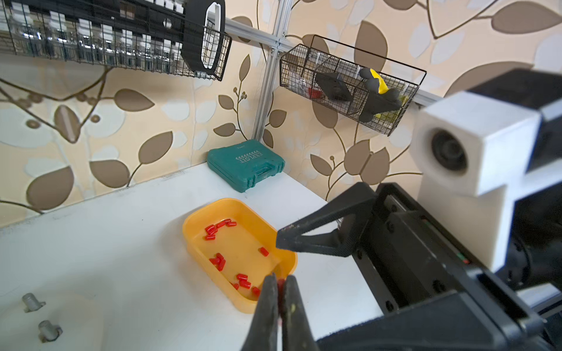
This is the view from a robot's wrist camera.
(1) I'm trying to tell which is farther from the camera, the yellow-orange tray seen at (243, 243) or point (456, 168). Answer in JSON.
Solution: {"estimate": "yellow-orange tray seen at (243, 243)"}
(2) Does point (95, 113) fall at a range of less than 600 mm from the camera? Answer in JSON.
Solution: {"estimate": true}
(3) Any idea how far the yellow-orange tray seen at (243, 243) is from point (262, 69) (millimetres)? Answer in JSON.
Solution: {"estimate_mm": 608}
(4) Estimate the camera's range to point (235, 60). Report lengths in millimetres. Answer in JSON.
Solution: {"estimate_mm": 645}
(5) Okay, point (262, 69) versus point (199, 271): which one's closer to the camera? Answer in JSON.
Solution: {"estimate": "point (199, 271)"}
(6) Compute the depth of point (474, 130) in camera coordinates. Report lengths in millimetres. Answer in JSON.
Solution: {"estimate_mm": 67}
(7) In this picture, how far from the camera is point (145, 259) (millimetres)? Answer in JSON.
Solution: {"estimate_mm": 399}
